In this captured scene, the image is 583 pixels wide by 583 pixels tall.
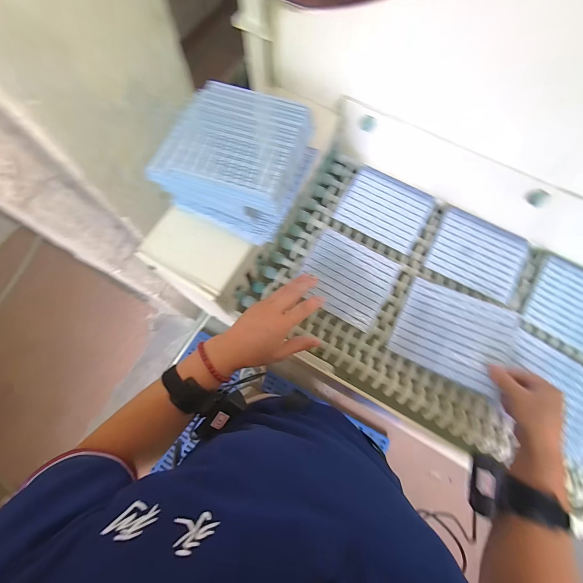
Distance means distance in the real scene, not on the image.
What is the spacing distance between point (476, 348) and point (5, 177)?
0.811 m

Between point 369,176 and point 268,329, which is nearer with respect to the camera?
point 268,329

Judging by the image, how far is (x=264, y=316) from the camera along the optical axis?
368mm

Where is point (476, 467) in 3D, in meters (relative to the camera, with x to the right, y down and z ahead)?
(0.245, 0.233, 0.382)

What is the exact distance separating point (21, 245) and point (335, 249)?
1839 mm

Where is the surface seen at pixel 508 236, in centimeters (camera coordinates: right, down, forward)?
(42.5, -10.8, 56.4)

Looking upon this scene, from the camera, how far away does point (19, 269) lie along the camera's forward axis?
61.26 inches

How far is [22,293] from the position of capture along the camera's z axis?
155.6 centimetres

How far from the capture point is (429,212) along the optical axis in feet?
1.892

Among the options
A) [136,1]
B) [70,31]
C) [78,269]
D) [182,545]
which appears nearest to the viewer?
[182,545]

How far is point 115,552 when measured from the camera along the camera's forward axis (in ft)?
0.509

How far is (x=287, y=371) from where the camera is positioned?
1372 mm

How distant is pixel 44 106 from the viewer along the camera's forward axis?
1.454 feet

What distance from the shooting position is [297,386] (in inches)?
52.02

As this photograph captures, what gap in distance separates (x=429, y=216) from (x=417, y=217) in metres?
0.025

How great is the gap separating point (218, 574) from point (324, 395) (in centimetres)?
128.2

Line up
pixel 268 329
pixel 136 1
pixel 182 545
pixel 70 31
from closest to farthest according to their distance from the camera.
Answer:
1. pixel 182 545
2. pixel 268 329
3. pixel 70 31
4. pixel 136 1

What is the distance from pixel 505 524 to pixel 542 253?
1.520 feet

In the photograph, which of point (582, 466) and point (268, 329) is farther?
point (582, 466)

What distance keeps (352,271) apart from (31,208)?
60.7 centimetres

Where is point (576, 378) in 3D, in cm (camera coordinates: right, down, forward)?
(48.2, 14.7, 48.8)

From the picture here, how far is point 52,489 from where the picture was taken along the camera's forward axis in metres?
0.234

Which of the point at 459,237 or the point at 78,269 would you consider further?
the point at 78,269
